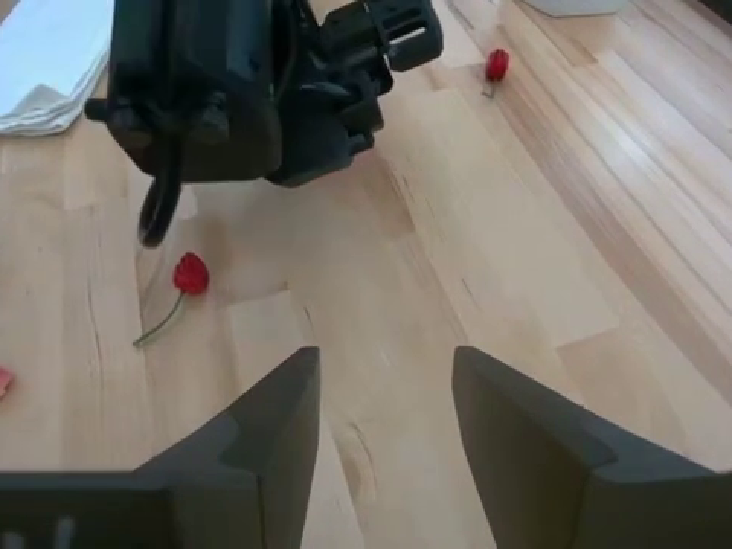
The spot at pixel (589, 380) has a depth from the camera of 0.286 meters.
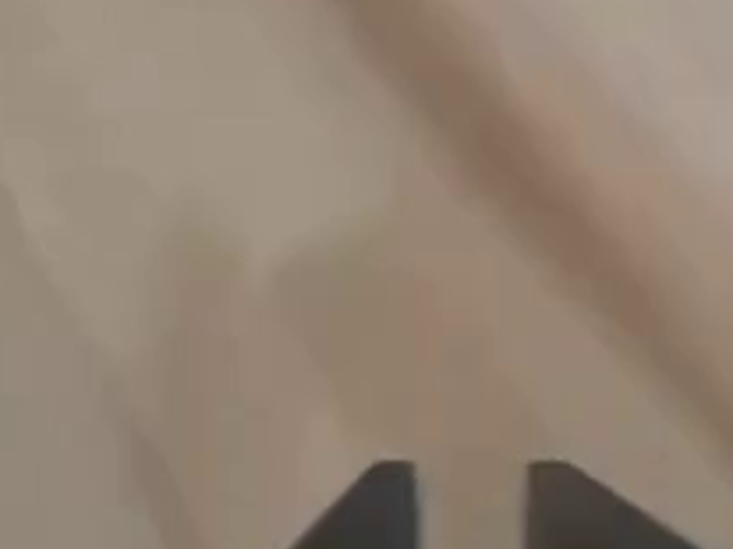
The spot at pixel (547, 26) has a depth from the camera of 0.357 meters.
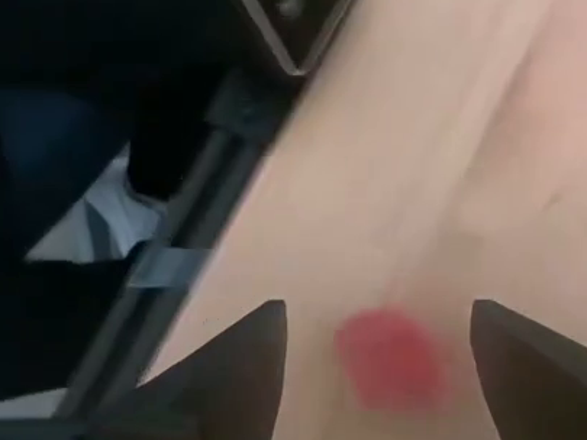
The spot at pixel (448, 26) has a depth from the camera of 0.143 meters.
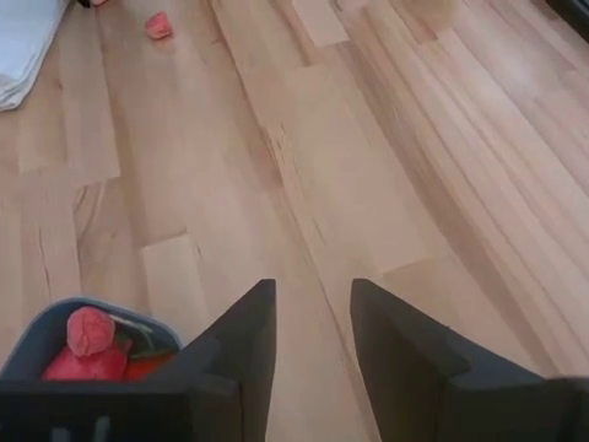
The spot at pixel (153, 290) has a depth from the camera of 0.317 meters.
